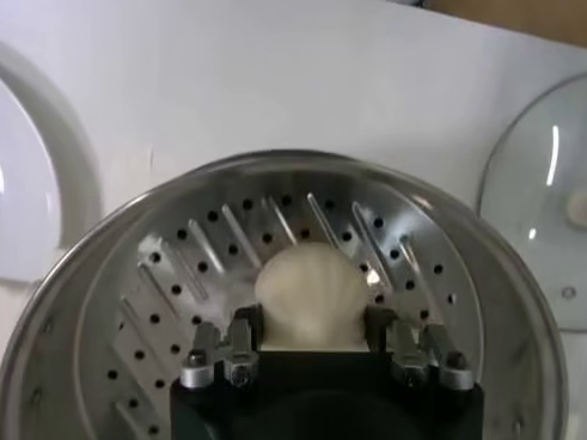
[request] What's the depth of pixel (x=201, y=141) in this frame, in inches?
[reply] Depth: 14.8 in.
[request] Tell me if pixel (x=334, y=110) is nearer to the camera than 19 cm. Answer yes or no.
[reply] No
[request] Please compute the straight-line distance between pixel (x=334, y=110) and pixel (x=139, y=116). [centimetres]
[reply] Around 18.5 cm, point to point.
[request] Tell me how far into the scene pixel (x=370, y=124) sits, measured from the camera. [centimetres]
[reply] 38.5 cm or so.
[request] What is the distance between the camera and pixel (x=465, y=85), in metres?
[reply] It's about 0.394 m away.
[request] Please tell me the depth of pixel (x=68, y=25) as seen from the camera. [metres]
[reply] About 0.347 m.
